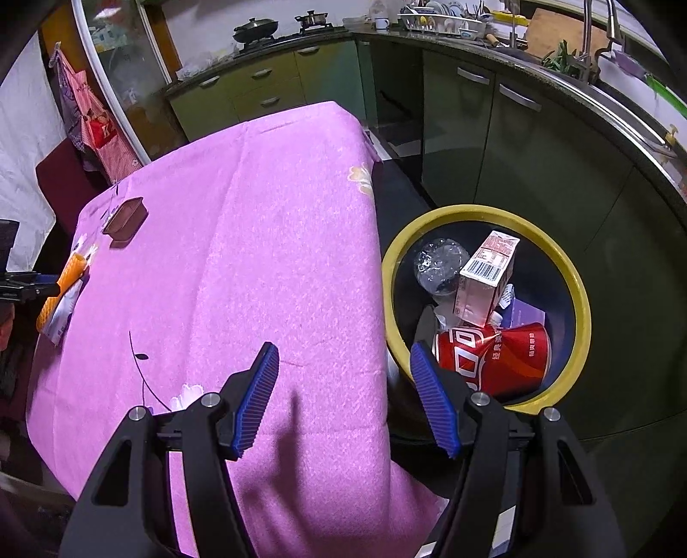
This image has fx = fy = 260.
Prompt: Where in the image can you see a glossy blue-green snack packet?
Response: not in the image

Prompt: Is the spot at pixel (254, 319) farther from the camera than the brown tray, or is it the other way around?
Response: the brown tray

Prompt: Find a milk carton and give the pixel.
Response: (485, 279)

